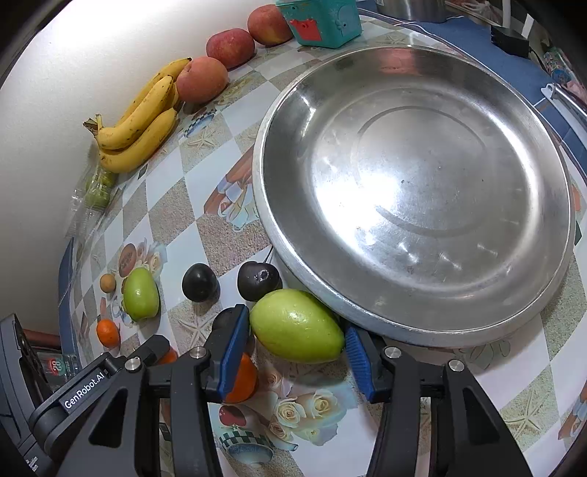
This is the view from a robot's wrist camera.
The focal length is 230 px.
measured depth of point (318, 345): 0.10 m.
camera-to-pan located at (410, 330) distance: 0.09 m.
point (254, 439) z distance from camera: 0.13 m.
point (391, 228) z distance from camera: 0.13 m.
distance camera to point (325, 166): 0.15 m.
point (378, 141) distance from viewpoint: 0.14 m.
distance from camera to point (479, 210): 0.11 m.
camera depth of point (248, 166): 0.18 m.
